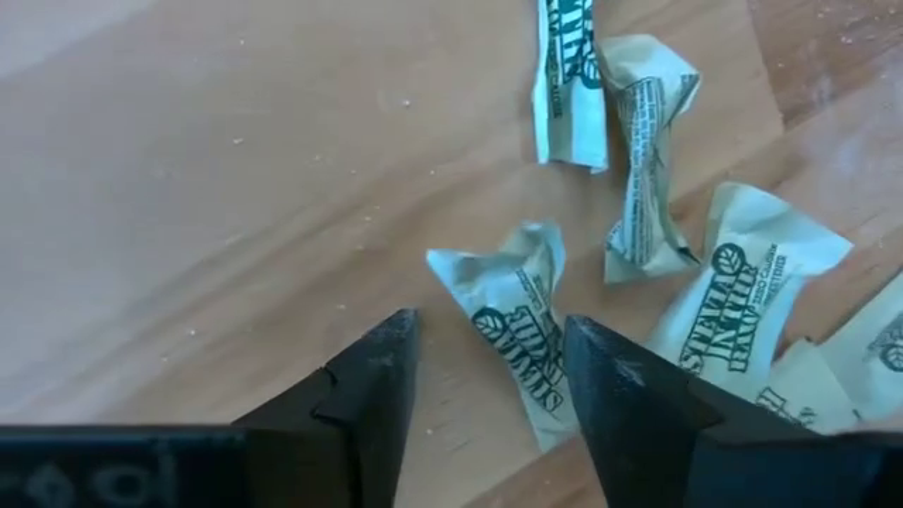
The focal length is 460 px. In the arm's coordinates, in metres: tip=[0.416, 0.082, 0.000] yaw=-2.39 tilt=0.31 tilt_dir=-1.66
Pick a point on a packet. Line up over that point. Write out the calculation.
Packet: pixel (500, 284)
Where the gripper would land: (496, 338)
Gap right in the picture: about -0.003 m
Gap up in the picture: about 0.015 m
Picture right, in the arm's axes = (cos(yaw), sin(yaw)) = (cos(-2.39), sin(-2.39)) = (-0.731, -0.683)
Picture up, in the arm's axes = (-sin(yaw), cos(yaw)) = (0.683, -0.731)
Move = gap right * picture right + gap up * picture up = -0.003 * (-0.731, -0.683) + 0.015 * (0.683, -0.731) = (0.012, -0.009) m
Target = tip + move = (0.416, 0.082) + (0.012, -0.009) = (0.428, 0.073) m
Length of the move = sqrt(0.012^2 + (-0.009)^2) = 0.015 m
Lined up to begin with (within 0.02 m)? 0.015 < 0.02, so yes
